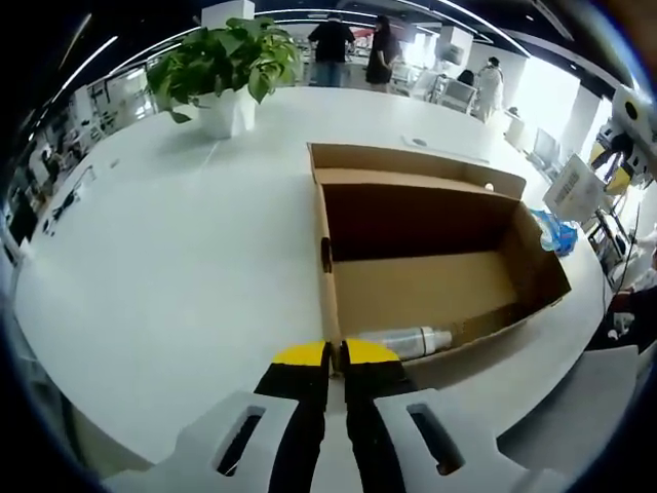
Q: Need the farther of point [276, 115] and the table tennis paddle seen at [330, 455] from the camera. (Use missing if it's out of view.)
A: missing
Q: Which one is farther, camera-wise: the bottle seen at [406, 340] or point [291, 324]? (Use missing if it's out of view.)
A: Point [291, 324]
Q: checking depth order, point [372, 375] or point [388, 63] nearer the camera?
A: Point [372, 375]
